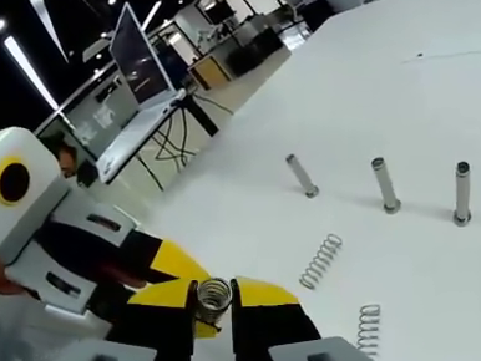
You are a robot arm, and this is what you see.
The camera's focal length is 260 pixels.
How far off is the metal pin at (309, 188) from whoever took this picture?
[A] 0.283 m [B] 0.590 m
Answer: [A]
